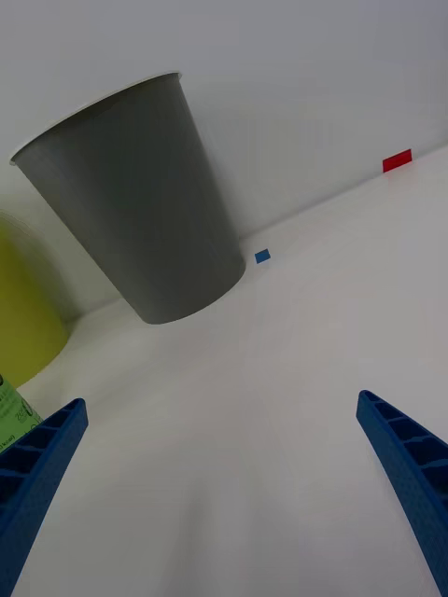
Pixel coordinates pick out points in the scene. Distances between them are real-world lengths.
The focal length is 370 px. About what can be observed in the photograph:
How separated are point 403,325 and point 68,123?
0.318 meters

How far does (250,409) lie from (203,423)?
0.035 metres

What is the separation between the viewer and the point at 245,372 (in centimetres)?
28.5

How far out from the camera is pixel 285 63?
48.2cm

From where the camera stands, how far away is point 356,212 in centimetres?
46.9

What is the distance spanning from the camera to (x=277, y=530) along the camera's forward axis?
0.170 m

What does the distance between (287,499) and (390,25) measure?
1.876 feet

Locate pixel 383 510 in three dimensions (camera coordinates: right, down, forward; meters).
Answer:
(0.070, 0.092, 0.157)

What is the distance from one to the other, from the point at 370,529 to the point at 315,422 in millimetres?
66

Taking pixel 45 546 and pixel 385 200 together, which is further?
pixel 385 200

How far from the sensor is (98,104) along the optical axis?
0.315 m

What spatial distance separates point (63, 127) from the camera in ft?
1.044

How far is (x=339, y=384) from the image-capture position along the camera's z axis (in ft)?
0.757

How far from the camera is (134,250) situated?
0.386 meters

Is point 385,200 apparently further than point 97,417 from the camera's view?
Yes

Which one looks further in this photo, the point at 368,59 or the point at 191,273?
the point at 368,59

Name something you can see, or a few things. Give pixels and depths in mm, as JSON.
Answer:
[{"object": "gray bin", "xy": [140, 205], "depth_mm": 364}]

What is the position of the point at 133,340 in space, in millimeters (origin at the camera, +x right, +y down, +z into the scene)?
(-106, 49, 435)
